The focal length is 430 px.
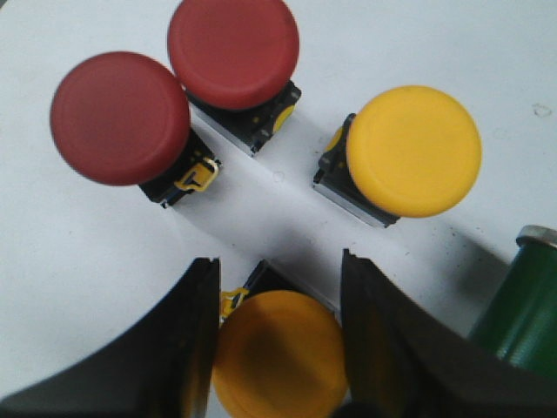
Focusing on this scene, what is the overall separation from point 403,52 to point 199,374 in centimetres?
17.1

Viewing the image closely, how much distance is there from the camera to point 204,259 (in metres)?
0.117

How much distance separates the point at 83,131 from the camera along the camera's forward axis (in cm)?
11.9

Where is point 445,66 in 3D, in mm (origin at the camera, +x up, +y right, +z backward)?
(59, 79, -205)

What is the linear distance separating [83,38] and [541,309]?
210 millimetres

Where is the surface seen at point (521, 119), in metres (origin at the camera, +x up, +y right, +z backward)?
(0.033, 0.115, -0.203)

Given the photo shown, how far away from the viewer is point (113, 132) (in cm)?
11.9

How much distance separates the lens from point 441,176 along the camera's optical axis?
121mm

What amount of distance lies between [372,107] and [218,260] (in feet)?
0.206

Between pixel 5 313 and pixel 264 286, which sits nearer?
pixel 264 286

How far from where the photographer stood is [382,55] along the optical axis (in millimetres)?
204

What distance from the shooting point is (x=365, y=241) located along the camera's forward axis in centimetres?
19.4

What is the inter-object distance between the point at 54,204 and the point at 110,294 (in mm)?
47

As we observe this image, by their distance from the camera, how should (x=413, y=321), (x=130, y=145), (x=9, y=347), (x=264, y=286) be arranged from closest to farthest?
(x=413, y=321)
(x=130, y=145)
(x=264, y=286)
(x=9, y=347)

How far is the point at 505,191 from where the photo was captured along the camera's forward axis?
0.653 feet

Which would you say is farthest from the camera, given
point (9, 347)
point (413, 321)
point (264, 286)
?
point (9, 347)

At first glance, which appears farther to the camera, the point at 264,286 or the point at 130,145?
the point at 264,286

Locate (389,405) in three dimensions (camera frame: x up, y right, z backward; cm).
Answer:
(-4.1, 2.1, -8.1)

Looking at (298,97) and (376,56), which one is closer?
(298,97)

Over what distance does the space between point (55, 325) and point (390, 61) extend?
7.53 inches

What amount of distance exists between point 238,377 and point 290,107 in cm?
9.5

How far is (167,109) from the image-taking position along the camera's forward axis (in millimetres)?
121

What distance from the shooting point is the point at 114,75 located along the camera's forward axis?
122 millimetres
